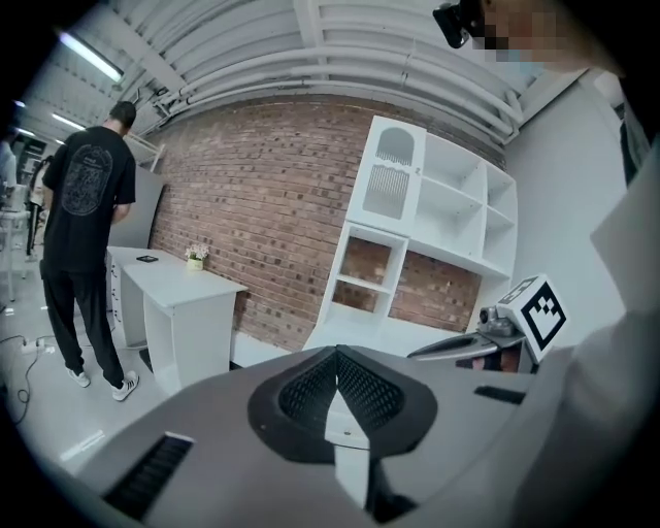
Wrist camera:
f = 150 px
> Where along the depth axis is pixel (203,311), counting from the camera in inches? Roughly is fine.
Relative to the camera, pixel (203,311) sits at a depth of 25 in.
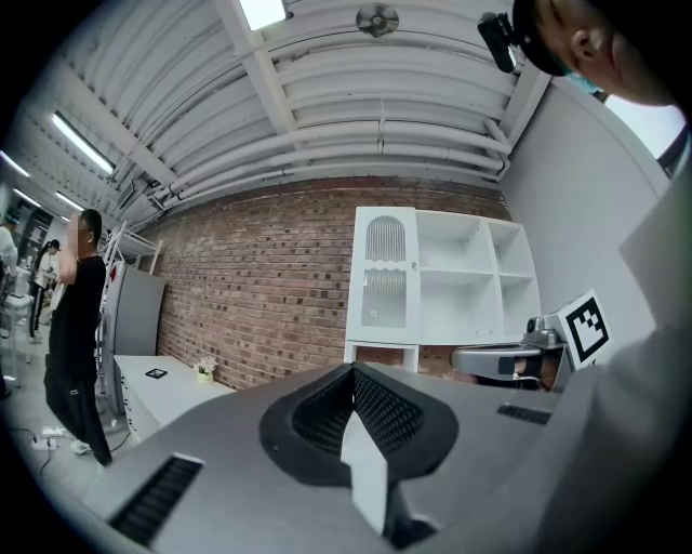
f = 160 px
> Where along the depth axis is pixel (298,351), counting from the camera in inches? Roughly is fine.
Relative to the camera, pixel (298,351) sits at a depth of 37 in.
